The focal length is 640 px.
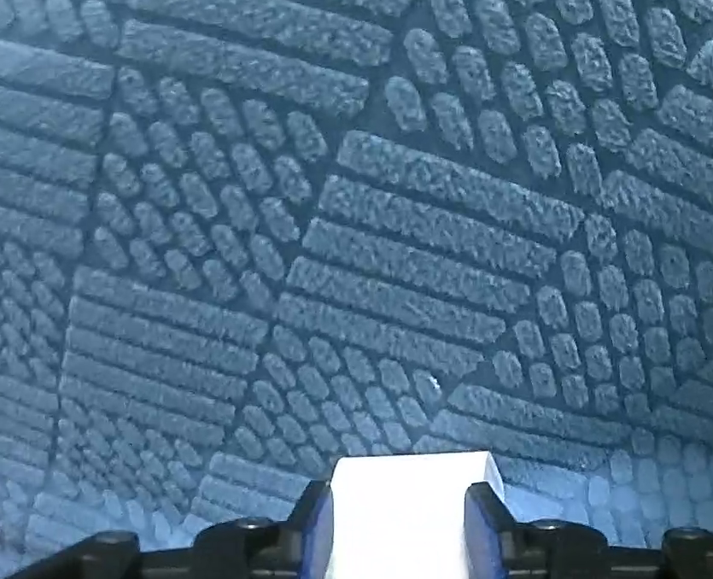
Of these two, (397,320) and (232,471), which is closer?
(397,320)

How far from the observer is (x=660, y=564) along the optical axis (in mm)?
76

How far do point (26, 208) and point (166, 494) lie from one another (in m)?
0.108

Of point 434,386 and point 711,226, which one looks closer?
point 711,226

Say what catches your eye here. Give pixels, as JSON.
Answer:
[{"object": "white charger", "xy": [400, 544]}]

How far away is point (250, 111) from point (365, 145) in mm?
27

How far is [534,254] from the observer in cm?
14.3

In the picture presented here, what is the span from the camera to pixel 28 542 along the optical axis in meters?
0.224

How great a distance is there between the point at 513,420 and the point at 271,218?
0.085 meters

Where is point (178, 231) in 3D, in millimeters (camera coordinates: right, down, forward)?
(-45, -15, 155)

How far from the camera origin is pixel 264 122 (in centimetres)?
13.8

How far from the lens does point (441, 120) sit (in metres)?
0.132

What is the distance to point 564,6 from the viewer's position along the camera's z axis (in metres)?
0.114

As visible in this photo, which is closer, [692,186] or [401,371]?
[692,186]

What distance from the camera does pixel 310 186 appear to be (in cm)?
14.5

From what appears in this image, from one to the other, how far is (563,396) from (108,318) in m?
0.128

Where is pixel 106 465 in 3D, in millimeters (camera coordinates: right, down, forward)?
(-88, 59, 202)

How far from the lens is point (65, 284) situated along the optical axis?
0.167 meters
